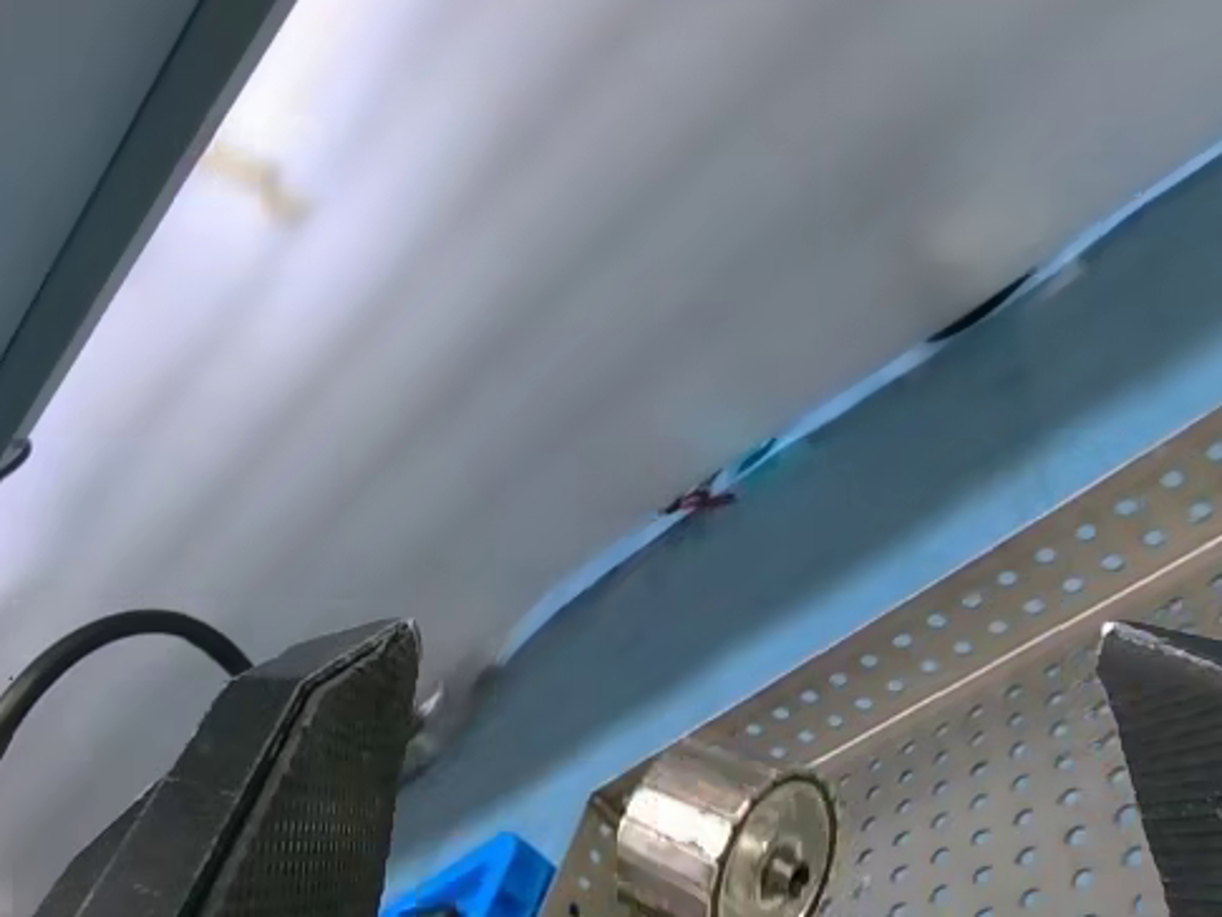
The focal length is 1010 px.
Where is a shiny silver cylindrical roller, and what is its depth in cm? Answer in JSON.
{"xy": [726, 842], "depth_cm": 15.7}
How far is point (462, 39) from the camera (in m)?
0.618
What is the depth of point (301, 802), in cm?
7.3
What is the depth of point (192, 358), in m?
0.810
